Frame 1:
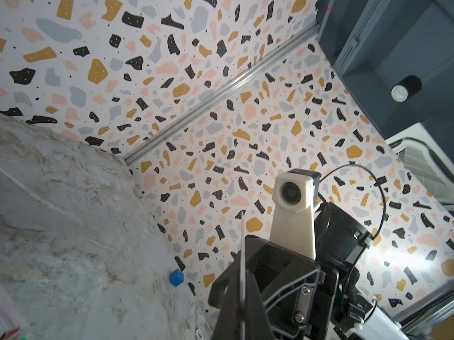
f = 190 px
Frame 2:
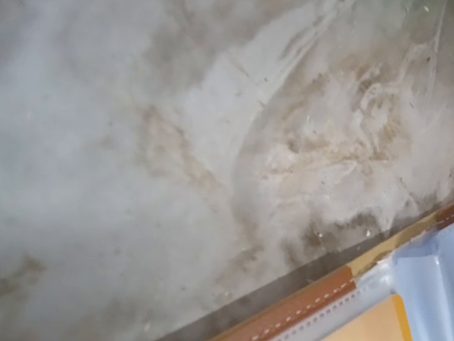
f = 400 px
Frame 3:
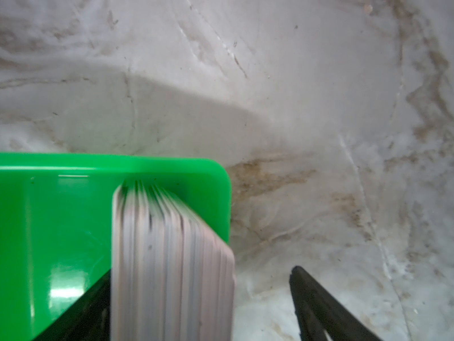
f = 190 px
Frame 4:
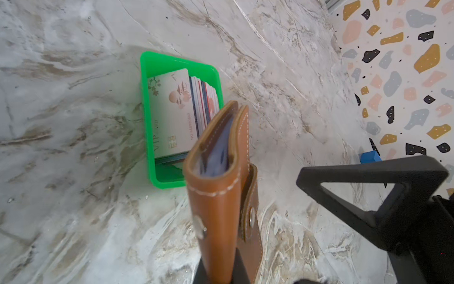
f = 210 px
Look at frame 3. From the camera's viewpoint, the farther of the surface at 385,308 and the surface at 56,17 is the surface at 385,308.
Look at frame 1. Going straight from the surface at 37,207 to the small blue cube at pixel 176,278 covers 37 cm.
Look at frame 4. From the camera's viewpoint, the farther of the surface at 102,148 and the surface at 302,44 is the surface at 302,44.
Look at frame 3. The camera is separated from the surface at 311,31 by 11 cm.
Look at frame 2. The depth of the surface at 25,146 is 8 cm.
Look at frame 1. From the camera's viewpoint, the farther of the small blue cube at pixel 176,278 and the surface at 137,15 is the small blue cube at pixel 176,278.
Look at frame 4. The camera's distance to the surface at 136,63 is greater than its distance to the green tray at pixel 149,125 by 5 cm.
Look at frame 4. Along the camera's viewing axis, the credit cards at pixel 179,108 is 23 cm out.
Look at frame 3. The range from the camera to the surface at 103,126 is 10 cm.
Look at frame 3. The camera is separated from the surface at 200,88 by 11 cm.
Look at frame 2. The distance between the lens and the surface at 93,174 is 9 cm.
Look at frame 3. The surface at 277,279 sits 12 cm from the camera.
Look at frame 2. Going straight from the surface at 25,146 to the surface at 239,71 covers 4 cm.
